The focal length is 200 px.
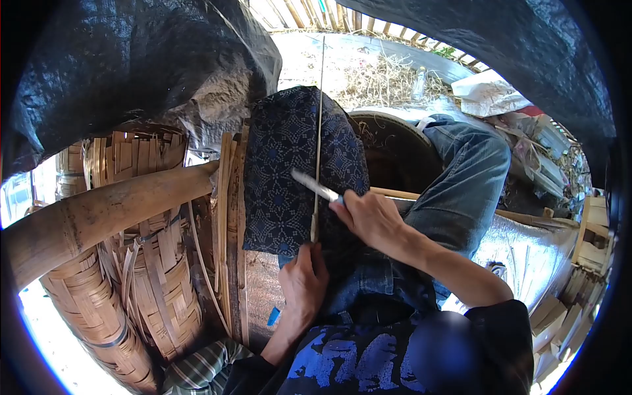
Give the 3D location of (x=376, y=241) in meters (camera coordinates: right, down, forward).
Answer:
(0.098, 0.079, 0.289)

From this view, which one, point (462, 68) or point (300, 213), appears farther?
point (462, 68)

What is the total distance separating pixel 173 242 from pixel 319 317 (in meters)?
0.427

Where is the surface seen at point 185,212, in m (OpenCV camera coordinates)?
(-0.408, 0.074, 0.555)

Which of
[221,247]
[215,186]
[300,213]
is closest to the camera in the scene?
[300,213]

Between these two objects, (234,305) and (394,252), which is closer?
(394,252)

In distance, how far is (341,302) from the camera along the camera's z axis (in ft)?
0.894

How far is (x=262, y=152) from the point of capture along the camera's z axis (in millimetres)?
357

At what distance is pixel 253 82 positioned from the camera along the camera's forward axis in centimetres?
48.0

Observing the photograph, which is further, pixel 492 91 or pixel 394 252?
pixel 492 91

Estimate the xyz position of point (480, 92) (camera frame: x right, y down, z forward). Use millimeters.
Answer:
(825, -474, 639)

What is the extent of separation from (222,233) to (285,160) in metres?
0.319

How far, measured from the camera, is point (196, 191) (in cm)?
40.4

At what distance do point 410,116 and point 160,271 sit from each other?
1.119 meters

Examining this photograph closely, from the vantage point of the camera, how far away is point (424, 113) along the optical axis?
0.849 m

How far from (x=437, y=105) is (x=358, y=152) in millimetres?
826

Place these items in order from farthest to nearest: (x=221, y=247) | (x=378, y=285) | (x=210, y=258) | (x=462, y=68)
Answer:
(x=462, y=68) → (x=210, y=258) → (x=221, y=247) → (x=378, y=285)

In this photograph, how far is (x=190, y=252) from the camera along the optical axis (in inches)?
23.93

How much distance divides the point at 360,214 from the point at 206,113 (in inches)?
26.18

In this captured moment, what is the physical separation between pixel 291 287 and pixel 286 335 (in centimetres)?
9.7

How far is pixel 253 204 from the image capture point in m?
0.364

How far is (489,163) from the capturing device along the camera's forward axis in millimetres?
311

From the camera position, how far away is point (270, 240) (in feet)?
1.134
